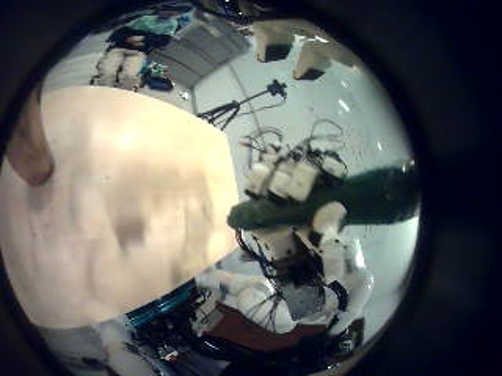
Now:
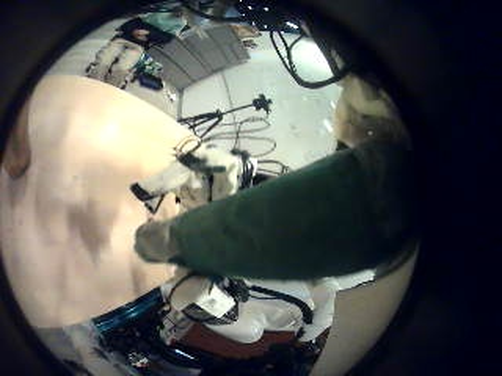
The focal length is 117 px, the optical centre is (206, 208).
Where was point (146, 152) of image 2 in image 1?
[173, 150]
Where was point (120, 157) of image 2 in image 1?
[149, 156]
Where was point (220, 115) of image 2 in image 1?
[237, 105]
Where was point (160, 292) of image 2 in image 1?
[195, 283]
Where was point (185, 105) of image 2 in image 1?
[199, 101]
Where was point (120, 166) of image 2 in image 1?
[150, 165]
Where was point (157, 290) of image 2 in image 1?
[192, 282]
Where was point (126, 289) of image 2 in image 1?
[164, 282]
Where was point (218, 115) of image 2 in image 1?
[235, 105]
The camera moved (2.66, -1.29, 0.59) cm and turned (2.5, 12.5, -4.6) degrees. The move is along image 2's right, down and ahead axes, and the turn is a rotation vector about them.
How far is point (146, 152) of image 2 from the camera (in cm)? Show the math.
In image 1: (173, 150)
Lens distortion: too large to triangulate
Estimated depth ≈ 39.0 cm
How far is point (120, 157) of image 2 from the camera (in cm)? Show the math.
In image 1: (149, 156)
Lens distortion: too large to triangulate
Estimated depth ≈ 30.0 cm
